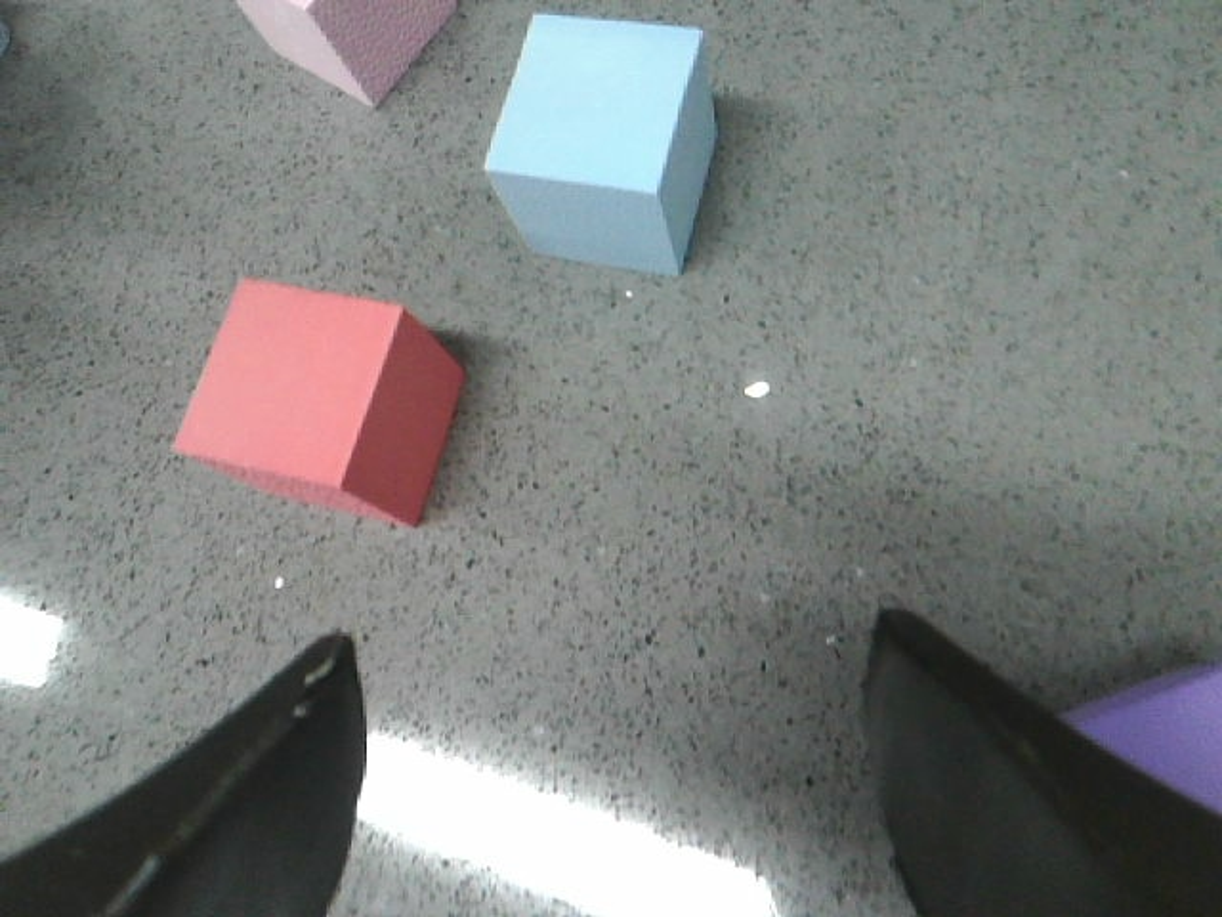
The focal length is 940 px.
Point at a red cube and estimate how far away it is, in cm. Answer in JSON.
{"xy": [321, 400], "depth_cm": 29.2}
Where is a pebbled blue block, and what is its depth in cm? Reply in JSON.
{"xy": [606, 140], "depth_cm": 29.7}
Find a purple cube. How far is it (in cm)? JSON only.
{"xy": [1156, 734], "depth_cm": 22.2}
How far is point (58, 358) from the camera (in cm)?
39.0
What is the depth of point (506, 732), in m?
0.311
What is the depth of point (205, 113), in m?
0.414
